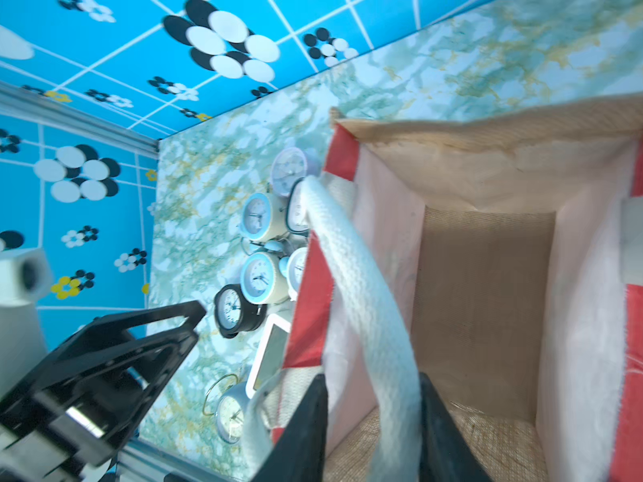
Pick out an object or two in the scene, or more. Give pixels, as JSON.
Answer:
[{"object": "white handle", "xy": [361, 291]}]

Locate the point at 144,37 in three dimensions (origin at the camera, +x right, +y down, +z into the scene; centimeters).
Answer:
(-28.9, -31.6, 49.0)

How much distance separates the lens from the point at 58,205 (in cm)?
68.5

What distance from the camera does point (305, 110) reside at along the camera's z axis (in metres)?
0.499

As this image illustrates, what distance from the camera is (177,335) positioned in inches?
9.41

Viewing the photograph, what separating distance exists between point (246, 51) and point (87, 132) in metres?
0.481

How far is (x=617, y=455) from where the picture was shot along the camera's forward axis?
0.102 metres

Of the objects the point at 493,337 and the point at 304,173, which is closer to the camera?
the point at 493,337

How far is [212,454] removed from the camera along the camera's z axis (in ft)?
1.778

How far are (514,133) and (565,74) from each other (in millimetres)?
282

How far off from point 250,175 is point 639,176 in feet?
1.785

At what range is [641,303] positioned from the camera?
98 millimetres

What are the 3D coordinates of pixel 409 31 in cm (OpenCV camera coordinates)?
(14.4, -31.6, 41.5)

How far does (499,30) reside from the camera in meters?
0.330

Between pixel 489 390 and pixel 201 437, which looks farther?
pixel 201 437

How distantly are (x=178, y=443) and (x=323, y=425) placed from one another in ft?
2.198

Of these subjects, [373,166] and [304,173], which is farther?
[304,173]

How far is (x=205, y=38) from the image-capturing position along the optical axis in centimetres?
47.9
